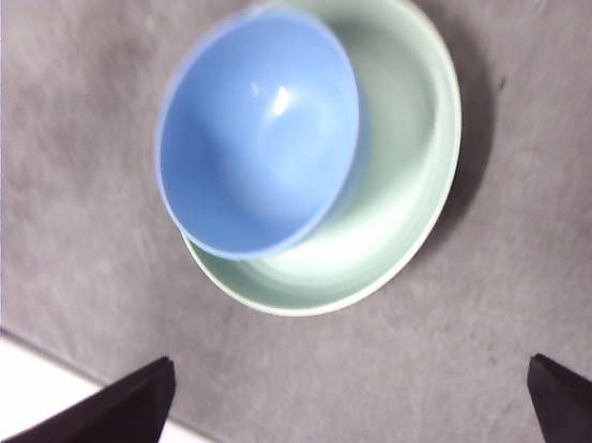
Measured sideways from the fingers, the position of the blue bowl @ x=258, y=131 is 6.3 centimeters to the left.
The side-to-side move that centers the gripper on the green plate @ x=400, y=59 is 2.9 centimeters to the right.
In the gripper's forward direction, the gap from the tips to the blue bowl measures 23.2 centimeters.
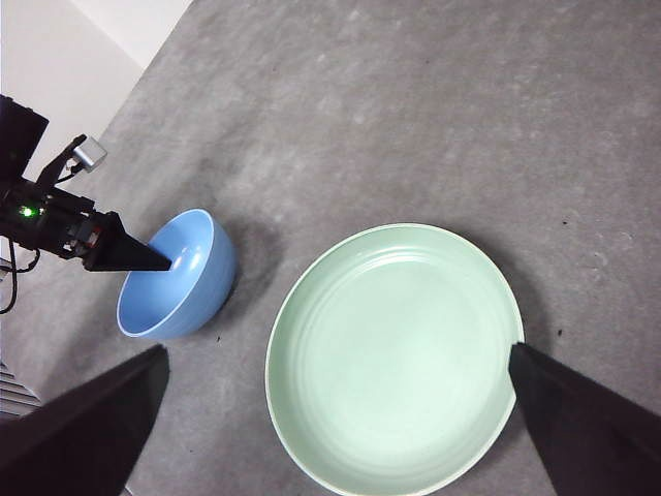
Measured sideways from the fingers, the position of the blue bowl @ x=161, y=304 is 18.4 centimeters to the left.
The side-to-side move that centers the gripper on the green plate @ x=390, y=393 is 3.7 centimeters to the right.
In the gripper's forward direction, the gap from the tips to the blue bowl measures 32.7 centimeters.
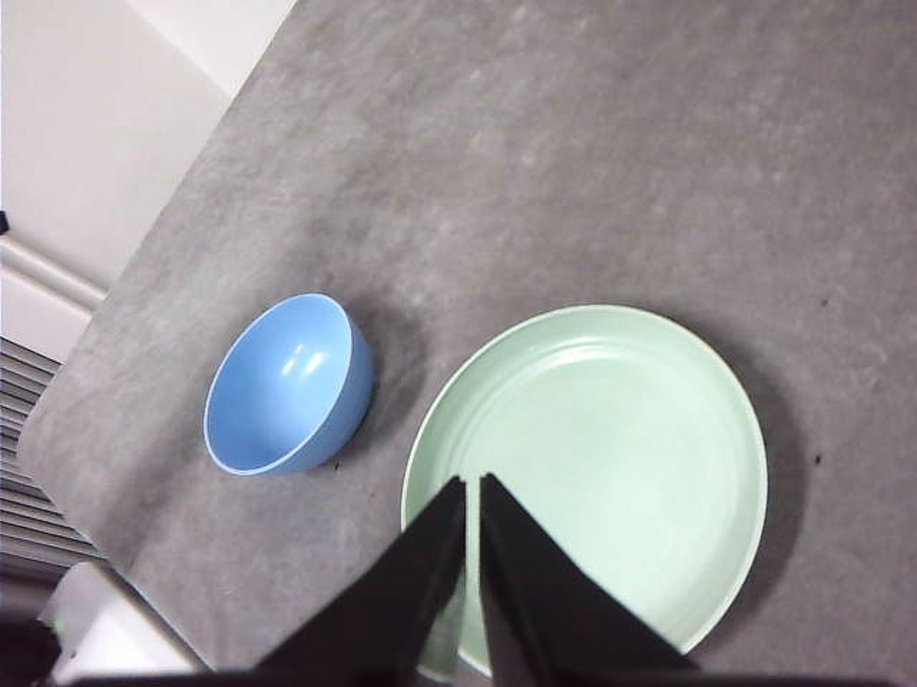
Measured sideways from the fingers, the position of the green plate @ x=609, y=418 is 7.7 centimeters to the right.
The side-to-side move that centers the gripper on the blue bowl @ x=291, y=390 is 14.1 centimeters to the left.
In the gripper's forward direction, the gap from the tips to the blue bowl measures 35.7 centimeters.
